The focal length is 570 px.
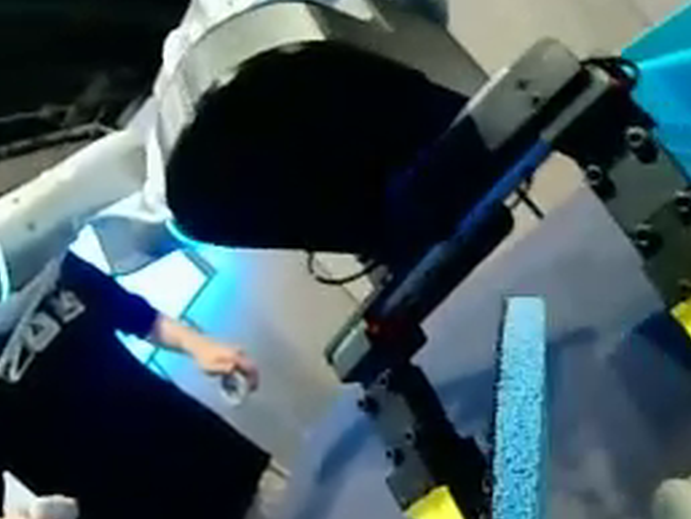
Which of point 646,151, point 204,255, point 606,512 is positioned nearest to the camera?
point 646,151

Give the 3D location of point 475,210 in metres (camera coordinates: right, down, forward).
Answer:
(0.036, -0.014, 0.158)

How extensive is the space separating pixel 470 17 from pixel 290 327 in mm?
1224

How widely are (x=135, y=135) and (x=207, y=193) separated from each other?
1.915ft

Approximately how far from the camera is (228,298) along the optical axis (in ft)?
6.80

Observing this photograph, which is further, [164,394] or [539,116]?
[164,394]

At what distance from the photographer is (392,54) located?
14.1cm

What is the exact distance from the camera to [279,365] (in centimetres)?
208.8

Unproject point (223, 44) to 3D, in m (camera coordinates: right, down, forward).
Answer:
(-0.032, -0.053, 0.130)

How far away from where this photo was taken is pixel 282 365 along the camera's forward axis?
208.7 cm

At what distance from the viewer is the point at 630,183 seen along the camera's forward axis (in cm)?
11.9

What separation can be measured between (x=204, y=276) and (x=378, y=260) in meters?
1.93

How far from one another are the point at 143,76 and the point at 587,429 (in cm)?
639.2

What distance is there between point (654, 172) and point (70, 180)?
0.66 meters

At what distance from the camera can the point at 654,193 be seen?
4.47 inches

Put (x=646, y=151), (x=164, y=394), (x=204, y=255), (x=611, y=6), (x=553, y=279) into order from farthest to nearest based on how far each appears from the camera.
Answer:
1. (x=204, y=255)
2. (x=611, y=6)
3. (x=164, y=394)
4. (x=553, y=279)
5. (x=646, y=151)

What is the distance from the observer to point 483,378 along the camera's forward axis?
505mm

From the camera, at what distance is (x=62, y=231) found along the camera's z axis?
629 millimetres

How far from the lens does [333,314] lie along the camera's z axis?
2073mm

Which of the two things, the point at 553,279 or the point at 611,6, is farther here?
the point at 611,6

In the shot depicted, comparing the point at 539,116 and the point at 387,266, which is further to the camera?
the point at 387,266

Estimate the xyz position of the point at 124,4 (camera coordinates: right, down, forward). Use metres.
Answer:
(-2.640, -2.880, 5.524)
